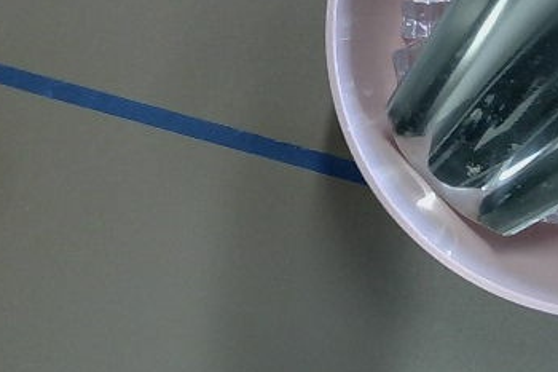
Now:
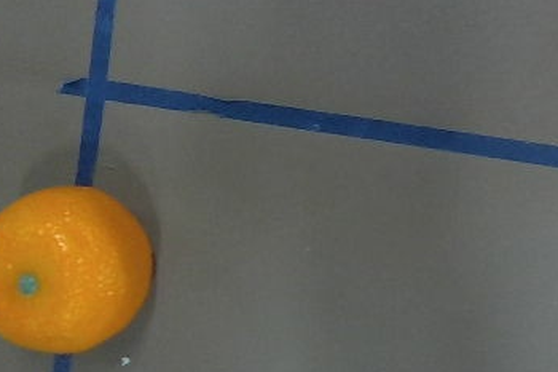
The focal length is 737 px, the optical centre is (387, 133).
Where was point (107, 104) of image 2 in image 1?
out of view
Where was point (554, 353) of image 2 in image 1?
[241, 333]
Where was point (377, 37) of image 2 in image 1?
[114, 15]
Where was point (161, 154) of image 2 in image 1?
out of view
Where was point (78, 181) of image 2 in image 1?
out of view
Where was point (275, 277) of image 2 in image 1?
out of view
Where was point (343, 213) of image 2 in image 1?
[64, 177]
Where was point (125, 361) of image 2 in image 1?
out of view
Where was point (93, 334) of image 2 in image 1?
out of view
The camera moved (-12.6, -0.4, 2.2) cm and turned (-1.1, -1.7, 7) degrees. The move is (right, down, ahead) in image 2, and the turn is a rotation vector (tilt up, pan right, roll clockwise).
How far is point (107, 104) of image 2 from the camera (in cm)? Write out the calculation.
Match in image 1: out of view, so can't triangulate
Depth by eye ≈ 36.5 cm
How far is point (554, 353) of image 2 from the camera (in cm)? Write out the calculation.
Match in image 1: (241, 333)
Lens distortion: small
Corrected for the turn = (241, 333) rotated by (1.1, 1.7, -7) degrees = (289, 332)
Parallax in x = 289 - 554 = -265 px
Pixels from centre = 289 - 387 = -98 px
Depth = (focal length · move right - pixels from centre · move ahead) / parallax = (737 · (-12.6) - (-98) · 2.2) / (-265) = (-9286.2 - (-215.6)) / (-265) = -9070.6 / (-265) = 34.2 cm
